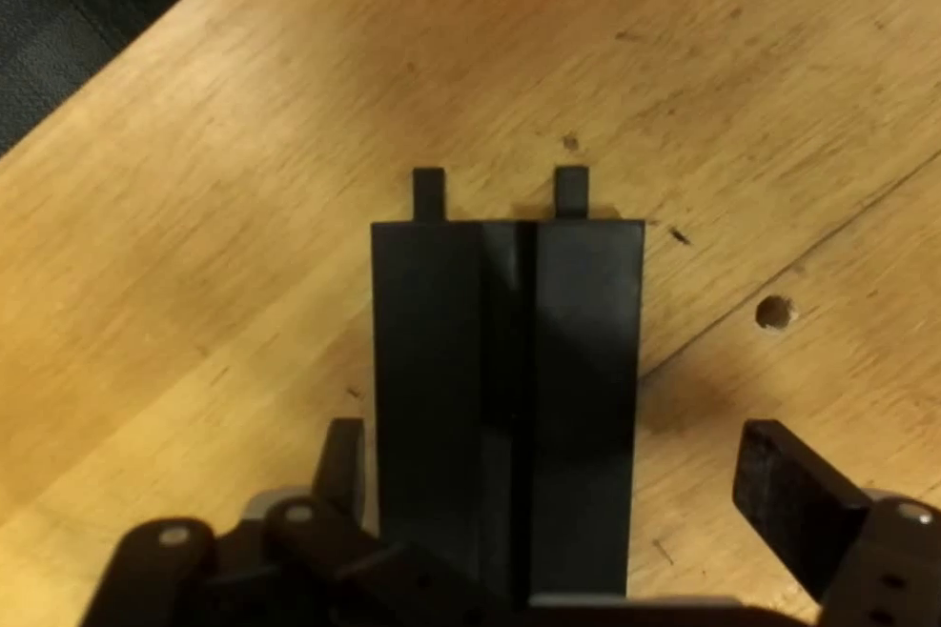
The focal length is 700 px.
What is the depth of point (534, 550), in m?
0.176
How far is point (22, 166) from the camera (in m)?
0.169
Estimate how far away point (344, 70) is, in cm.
16.7
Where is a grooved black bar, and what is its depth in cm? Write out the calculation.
Position in the image: (590, 251)
Edges: (535, 410), (634, 413)
Apparent size = √((634 - 535)² + (413 - 410)²) = 99 px
True size ≈ 2.4 cm
Depth = focal length · true size / apparent size = 700 · 2.4 / 99 = 17.0 cm
